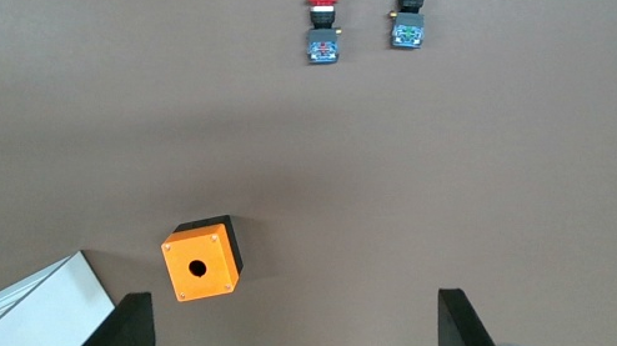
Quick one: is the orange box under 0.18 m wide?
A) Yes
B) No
A)
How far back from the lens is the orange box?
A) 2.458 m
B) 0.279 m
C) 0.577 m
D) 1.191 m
C)
